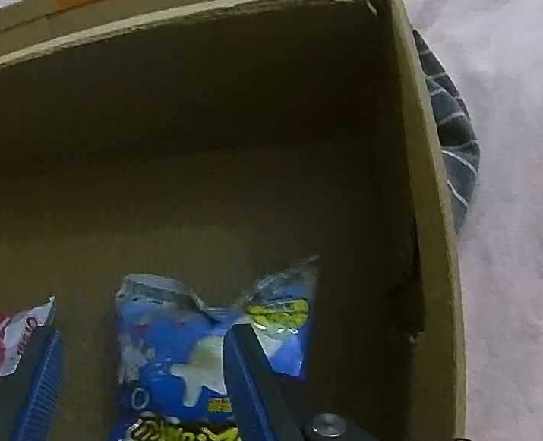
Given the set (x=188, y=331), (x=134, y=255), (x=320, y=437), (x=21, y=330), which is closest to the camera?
(x=320, y=437)

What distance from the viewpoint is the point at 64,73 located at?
6.08 inches

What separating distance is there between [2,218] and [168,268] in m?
0.11

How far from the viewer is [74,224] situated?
23.4 cm

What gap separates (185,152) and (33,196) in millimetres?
93

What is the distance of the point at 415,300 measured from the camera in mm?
153

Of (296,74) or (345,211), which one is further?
(345,211)

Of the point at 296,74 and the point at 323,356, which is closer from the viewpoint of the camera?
the point at 296,74

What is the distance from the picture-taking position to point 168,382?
158 mm

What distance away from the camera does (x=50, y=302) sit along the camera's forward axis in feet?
0.67

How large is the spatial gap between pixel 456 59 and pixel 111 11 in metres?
0.25

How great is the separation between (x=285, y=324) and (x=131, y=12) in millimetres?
248

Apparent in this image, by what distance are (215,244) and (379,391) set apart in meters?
0.10

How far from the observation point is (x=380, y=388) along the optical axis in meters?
0.19

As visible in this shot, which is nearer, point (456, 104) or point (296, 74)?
point (296, 74)

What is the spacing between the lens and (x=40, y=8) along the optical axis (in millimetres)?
293

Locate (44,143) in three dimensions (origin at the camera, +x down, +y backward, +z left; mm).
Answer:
(-38, -206, 109)

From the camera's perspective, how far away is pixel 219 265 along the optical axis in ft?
0.72

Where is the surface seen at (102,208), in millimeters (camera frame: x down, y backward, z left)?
(-6, -234, 88)

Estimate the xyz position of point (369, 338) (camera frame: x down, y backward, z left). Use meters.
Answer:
(0.051, -0.203, -0.046)

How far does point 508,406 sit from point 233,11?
201 millimetres

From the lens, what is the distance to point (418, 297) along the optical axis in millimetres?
149

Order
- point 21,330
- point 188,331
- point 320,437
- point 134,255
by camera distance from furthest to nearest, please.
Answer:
point 134,255, point 21,330, point 188,331, point 320,437
